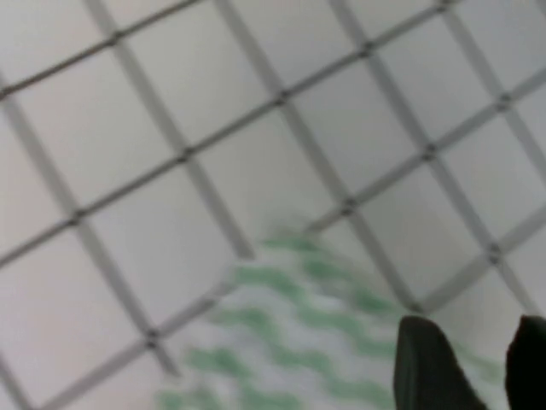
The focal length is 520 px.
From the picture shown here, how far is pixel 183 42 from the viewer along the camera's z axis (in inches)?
7.54

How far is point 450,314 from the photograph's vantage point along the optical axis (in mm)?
197

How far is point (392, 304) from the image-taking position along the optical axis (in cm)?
19.2

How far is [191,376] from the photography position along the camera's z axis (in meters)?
0.17

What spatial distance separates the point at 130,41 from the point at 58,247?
0.253 ft

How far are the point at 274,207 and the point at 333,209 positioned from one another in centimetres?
2.3

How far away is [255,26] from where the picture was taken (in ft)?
0.65

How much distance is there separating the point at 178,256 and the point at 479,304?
0.12 meters

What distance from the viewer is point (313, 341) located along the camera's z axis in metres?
0.18

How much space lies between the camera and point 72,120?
17.8 centimetres

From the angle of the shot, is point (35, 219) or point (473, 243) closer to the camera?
point (35, 219)

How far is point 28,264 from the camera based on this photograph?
167 millimetres

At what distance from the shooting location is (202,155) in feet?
0.61

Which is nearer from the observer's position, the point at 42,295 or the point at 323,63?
the point at 42,295

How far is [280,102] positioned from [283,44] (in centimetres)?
2.4

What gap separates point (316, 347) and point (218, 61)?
110 mm

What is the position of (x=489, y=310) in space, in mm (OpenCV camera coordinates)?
(84, 36, 201)

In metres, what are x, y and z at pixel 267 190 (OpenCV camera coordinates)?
(-0.002, -0.010, 0.189)

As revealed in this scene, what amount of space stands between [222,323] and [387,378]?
0.205 ft

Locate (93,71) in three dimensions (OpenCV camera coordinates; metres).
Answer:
(-0.062, -0.051, 0.182)
